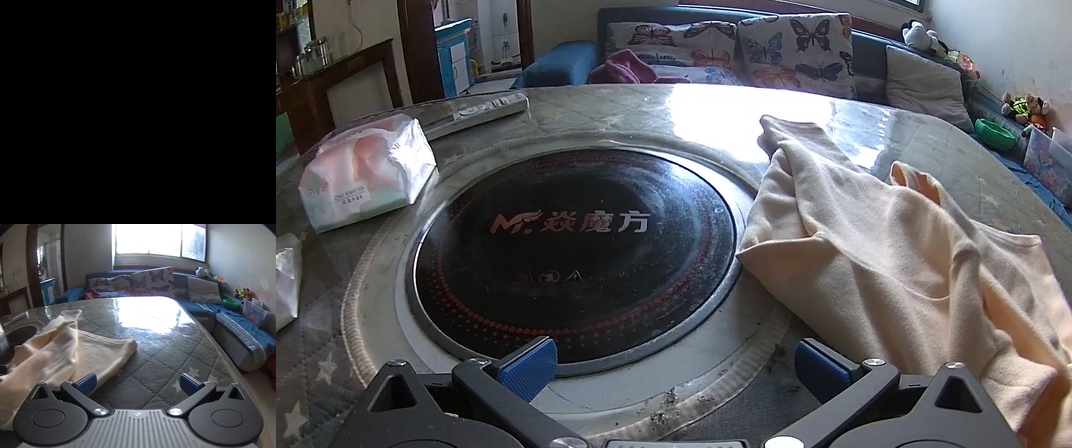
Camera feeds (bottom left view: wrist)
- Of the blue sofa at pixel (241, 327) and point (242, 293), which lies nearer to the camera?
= blue sofa at pixel (241, 327)
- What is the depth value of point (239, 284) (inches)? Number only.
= 57.2
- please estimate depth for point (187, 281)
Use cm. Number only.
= 172.3
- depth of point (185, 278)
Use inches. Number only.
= 67.2
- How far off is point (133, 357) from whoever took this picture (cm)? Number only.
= 23.1
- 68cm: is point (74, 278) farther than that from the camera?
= yep
